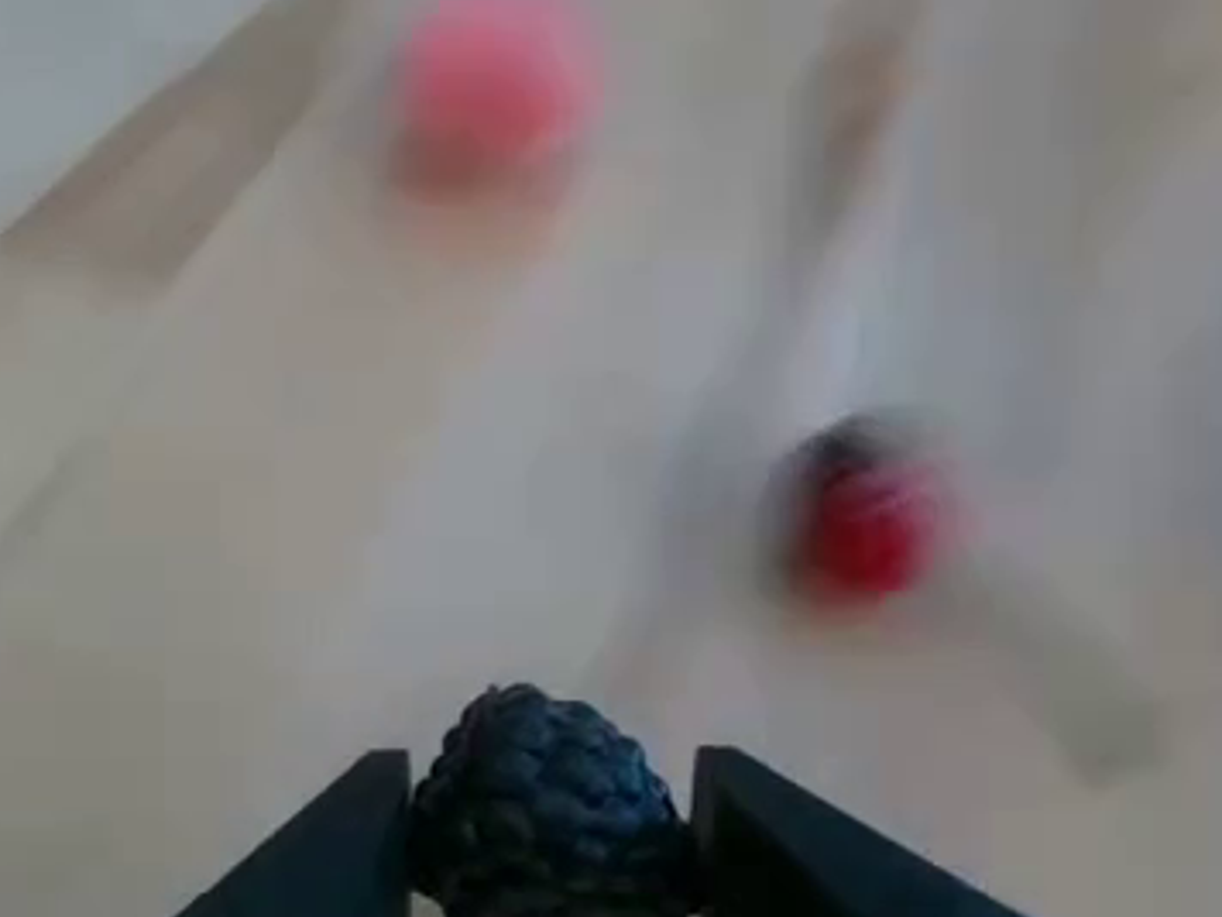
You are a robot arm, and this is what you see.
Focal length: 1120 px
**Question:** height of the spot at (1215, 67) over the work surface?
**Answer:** Its height is 0.000m.

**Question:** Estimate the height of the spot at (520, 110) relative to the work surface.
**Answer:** Its height is 0.016m.

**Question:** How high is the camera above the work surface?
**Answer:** It's 0.123m up.

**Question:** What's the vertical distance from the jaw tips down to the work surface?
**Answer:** The tips are 0.020m up.

